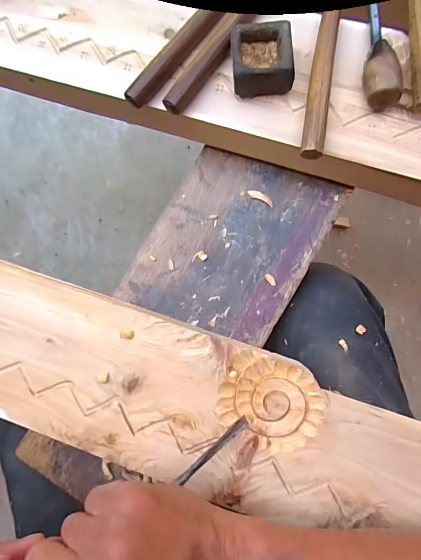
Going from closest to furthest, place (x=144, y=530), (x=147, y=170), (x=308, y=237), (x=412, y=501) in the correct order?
(x=144, y=530), (x=412, y=501), (x=308, y=237), (x=147, y=170)

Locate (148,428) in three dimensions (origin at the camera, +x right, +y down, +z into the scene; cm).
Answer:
(-4.8, 11.7, 28.7)

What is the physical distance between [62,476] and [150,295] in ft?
0.61

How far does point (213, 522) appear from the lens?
222 millimetres

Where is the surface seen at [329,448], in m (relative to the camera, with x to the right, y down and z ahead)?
(0.090, 0.128, 0.277)

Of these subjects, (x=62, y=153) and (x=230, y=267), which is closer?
(x=230, y=267)

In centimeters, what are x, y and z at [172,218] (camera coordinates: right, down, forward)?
(-3.8, -6.0, 36.1)

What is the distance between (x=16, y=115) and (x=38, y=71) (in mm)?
786

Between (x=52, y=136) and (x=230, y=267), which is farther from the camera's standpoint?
(x=52, y=136)

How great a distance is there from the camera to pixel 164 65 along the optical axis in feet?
1.01

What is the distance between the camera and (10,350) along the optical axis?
0.990ft

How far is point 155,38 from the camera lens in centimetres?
32.8

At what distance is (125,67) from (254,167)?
14.8 cm

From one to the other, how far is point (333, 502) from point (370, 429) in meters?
0.06

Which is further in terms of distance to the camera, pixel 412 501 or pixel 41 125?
pixel 41 125

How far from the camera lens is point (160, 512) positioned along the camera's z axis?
0.20 meters

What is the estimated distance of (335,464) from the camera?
0.28 metres

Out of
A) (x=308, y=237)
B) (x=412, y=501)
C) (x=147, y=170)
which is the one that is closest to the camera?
(x=412, y=501)

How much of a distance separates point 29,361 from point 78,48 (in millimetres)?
284

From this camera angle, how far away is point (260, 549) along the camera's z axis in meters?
0.21

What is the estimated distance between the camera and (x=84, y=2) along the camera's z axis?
343 millimetres

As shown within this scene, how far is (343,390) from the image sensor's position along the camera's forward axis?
33.2cm

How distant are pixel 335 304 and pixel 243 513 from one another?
19.3cm
